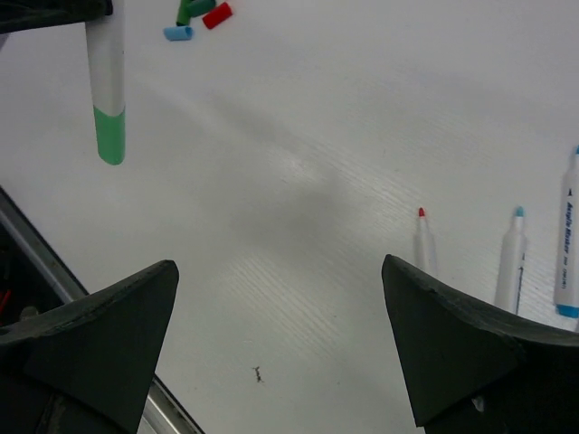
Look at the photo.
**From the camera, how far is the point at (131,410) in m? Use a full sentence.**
The range from the camera to the point at (131,410) is 0.11 m.

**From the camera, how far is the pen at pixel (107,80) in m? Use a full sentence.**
The range from the camera to the pen at pixel (107,80) is 0.13 m.

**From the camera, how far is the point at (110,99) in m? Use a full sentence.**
The range from the camera to the point at (110,99) is 0.14 m.

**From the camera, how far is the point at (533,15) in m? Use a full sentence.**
The range from the camera to the point at (533,15) is 0.26 m.

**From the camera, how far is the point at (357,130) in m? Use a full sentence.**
The range from the camera to the point at (357,130) is 0.29 m.

